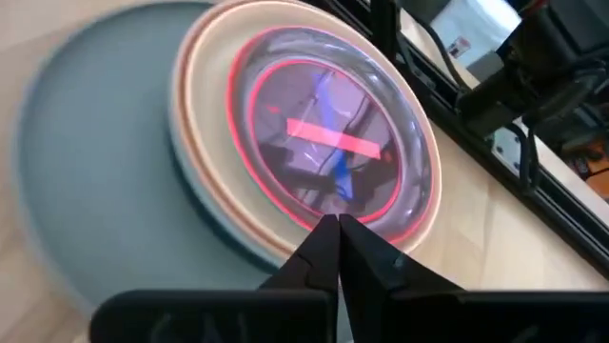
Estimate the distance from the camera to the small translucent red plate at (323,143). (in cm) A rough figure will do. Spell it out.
eighteen centimetres
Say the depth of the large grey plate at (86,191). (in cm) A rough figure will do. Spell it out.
fourteen centimetres
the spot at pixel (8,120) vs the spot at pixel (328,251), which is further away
the spot at pixel (8,120)
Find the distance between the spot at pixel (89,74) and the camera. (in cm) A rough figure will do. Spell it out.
sixteen centimetres
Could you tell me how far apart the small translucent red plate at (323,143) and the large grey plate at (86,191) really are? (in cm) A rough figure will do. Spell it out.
twelve centimetres
